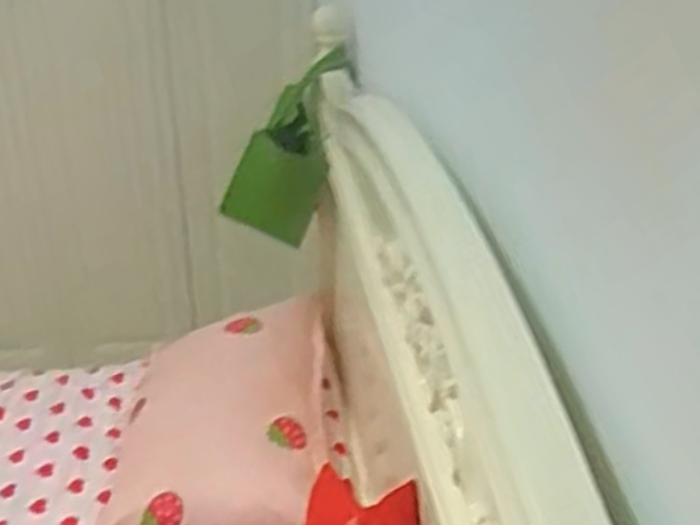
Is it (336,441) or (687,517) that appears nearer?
(687,517)

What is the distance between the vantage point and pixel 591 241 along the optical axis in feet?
3.316

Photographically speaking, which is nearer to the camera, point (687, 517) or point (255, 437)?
point (687, 517)

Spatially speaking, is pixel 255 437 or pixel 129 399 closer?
pixel 255 437

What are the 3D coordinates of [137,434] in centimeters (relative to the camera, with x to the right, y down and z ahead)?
(-38.7, 31.3, 177.4)

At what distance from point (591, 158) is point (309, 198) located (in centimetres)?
90.8

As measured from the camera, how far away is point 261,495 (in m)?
1.530

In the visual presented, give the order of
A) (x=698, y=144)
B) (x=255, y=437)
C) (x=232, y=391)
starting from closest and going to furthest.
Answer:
(x=698, y=144), (x=255, y=437), (x=232, y=391)

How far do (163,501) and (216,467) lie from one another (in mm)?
124

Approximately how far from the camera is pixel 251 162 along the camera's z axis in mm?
1892

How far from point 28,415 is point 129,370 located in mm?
222

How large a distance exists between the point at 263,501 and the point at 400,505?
35.1 cm

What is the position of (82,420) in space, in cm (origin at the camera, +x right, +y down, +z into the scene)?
(-52.9, 31.1, 191.7)

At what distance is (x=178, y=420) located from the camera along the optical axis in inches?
69.67

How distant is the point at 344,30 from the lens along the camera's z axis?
1.873 meters

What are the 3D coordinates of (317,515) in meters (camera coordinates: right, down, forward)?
(-0.046, 0.341, 1.338)

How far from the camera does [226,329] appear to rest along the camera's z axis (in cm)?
186.3

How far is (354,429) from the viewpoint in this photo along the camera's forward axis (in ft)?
5.925

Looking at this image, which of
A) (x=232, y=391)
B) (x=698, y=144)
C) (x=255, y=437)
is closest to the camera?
(x=698, y=144)

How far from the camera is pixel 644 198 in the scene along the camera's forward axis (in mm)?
988

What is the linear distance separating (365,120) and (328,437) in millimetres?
560

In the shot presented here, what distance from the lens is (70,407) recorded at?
1.953m

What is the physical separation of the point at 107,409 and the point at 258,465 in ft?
1.663
